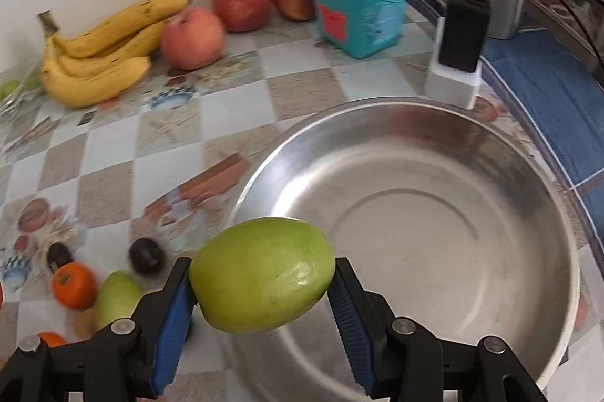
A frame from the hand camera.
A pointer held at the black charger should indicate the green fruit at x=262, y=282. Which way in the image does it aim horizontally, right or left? left
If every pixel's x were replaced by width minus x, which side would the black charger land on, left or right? left
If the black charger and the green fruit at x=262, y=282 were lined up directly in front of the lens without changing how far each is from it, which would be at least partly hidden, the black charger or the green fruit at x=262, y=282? the black charger
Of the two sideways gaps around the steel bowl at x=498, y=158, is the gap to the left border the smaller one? no
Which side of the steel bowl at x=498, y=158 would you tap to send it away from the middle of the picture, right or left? left
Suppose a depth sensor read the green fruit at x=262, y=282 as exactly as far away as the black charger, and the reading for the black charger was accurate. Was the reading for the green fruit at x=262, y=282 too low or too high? too high
